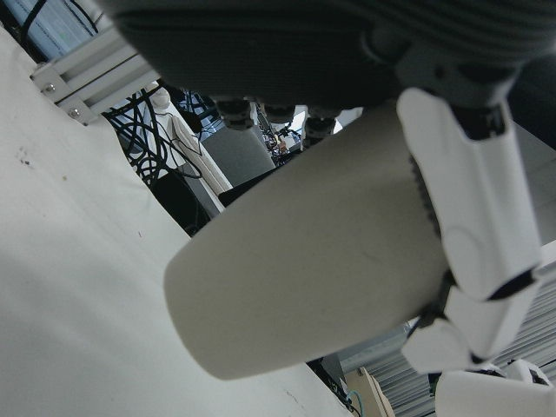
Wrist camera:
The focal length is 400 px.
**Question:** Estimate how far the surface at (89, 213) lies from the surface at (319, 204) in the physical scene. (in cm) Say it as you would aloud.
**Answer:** thirty-three centimetres

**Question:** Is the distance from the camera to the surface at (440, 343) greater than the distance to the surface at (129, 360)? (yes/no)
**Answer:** no

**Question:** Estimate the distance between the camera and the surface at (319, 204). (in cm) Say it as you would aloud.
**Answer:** eleven centimetres

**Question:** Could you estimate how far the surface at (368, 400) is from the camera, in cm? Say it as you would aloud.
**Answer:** one hundred twenty-nine centimetres

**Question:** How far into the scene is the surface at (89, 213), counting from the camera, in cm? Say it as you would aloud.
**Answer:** thirty-eight centimetres

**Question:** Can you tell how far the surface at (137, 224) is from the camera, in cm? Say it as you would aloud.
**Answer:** forty-six centimetres

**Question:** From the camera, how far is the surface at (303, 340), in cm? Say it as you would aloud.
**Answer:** twelve centimetres

